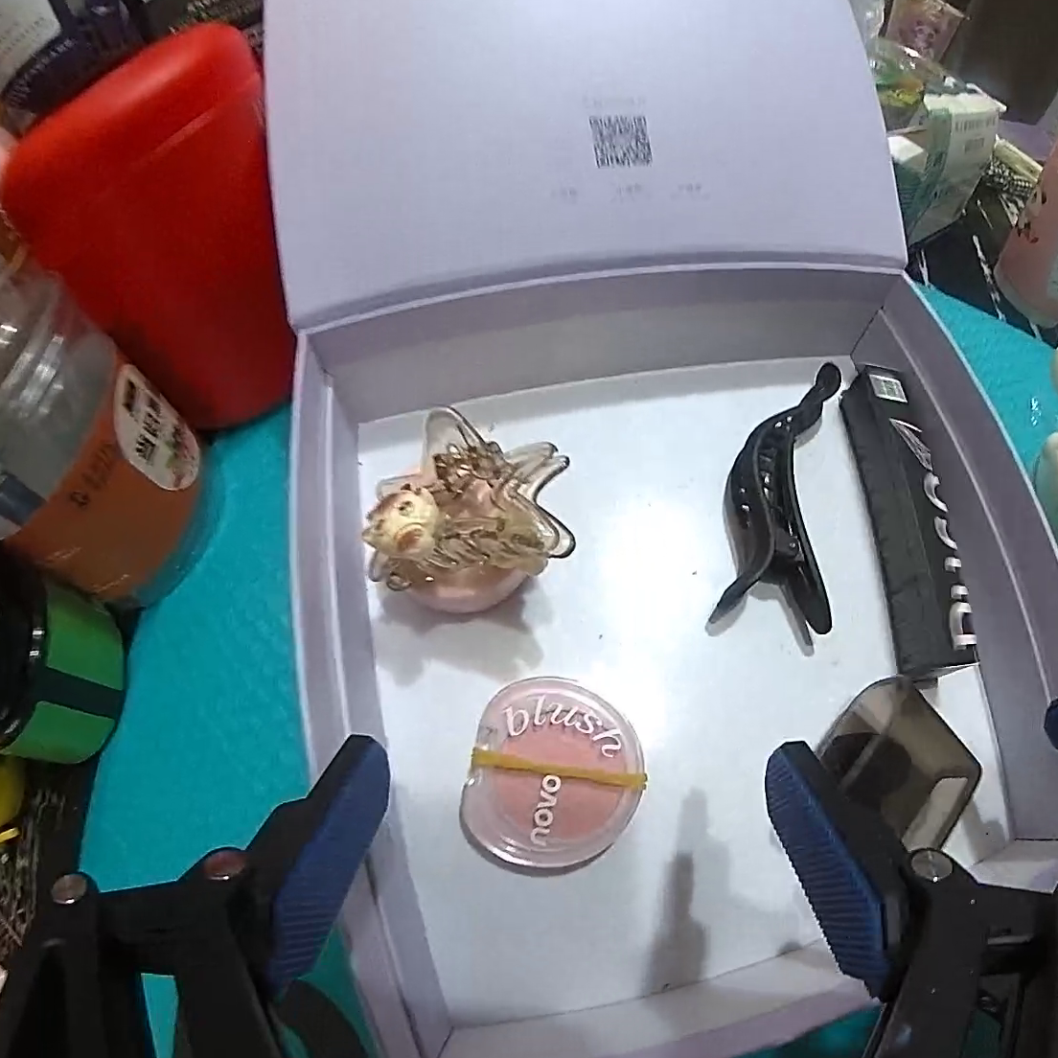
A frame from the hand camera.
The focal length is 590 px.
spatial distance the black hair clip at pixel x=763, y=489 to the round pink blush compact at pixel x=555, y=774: 11.0 centimeters.
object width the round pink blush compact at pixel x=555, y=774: 5.0 centimeters.
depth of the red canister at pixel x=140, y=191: 10.7 centimeters.
